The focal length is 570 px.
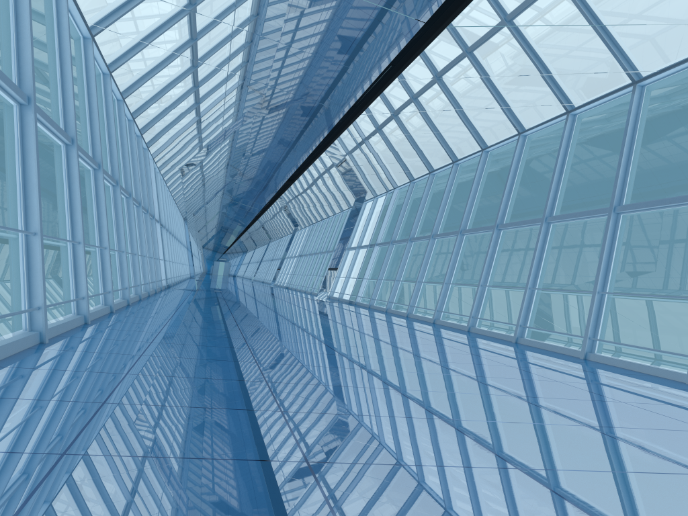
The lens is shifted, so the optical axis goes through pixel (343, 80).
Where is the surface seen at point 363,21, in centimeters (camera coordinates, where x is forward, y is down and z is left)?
(675, -70, -23)

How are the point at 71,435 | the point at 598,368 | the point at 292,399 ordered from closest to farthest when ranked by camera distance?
1. the point at 71,435
2. the point at 292,399
3. the point at 598,368

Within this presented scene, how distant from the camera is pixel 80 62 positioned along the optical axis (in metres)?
26.7

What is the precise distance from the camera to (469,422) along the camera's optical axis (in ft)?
11.6

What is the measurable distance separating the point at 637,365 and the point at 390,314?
948cm

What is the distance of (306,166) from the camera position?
15970mm

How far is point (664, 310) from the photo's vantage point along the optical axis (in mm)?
38882

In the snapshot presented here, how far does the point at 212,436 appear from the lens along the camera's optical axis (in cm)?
275

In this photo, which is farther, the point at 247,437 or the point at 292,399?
the point at 292,399

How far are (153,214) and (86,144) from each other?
500 centimetres

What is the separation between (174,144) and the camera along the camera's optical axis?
57.2 ft

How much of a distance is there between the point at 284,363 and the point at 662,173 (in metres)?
45.4

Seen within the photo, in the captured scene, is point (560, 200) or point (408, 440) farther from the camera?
point (560, 200)

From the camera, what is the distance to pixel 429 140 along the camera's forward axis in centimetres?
1329

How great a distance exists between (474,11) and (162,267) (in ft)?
58.2

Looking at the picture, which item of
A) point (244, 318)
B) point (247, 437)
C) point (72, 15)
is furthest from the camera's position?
point (244, 318)

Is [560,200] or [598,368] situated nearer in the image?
[598,368]

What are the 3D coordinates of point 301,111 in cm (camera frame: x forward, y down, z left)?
(1073, 59, 80)

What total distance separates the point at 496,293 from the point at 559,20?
30.0 meters

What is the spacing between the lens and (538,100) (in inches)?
412

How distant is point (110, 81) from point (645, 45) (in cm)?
993

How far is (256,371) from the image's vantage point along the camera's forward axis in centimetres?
468

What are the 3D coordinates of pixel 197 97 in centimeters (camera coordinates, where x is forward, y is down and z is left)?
(1182, 35, 304)
